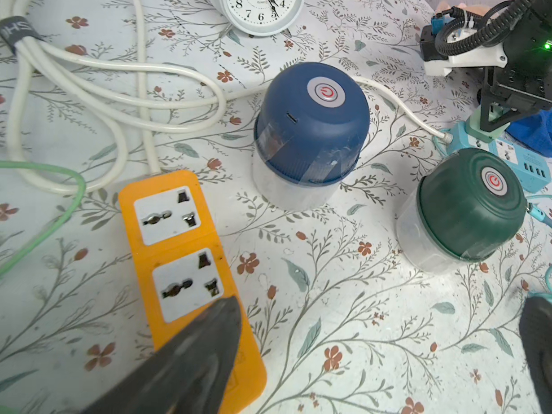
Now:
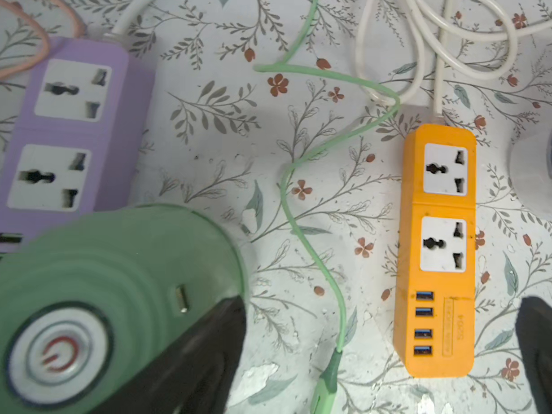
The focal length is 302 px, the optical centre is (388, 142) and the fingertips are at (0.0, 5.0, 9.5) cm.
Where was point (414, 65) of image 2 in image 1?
[115, 145]
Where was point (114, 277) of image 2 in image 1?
out of view
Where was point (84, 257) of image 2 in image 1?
out of view
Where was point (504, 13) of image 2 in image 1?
[201, 75]
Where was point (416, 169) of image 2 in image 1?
[129, 229]
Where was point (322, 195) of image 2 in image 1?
[8, 332]
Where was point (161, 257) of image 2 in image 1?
out of view
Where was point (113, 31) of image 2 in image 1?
out of view
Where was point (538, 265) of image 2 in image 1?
[320, 250]
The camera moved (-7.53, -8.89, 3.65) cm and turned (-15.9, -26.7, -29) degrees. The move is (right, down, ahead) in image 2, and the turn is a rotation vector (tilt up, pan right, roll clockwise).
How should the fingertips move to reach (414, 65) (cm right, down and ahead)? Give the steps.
Match in image 1: (115, 145)
Lens distortion: small
Corrected for the turn = (115, 145) rotated by (15.9, 26.7, 29) degrees = (334, -12)
Parallax in x = 334 - 414 = -80 px
Pixels from centre = 334 - 388 = -54 px
Depth = (focal length * move right - pixels from centre * move ahead) / parallax = (302 * (-7.53) - (-54) * 3.65) / (-80) = (-2274.06 - (-197.1)) / (-80) = -2076.96 / (-80) = 26.0 cm
Right of the camera: about 2.3 cm
Down from the camera: about -6.2 cm
From the fingertips = (right, down, depth) - fingertips = (2.3, -6.2, 26.0) - (0.0, 5.0, 9.5) = (2.3, -11.2, 16.5) cm
Between the fingers? no
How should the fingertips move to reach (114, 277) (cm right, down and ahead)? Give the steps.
Match in image 1: out of view, so can't triangulate
Depth: about 10.5 cm
Right of the camera: about -9.5 cm
Down from the camera: about 4.4 cm
From the fingertips = (right, down, depth) - fingertips = (-9.5, 4.4, 10.5) - (0.0, 5.0, 9.5) = (-9.5, -0.6, 1.0) cm
Between the fingers? no
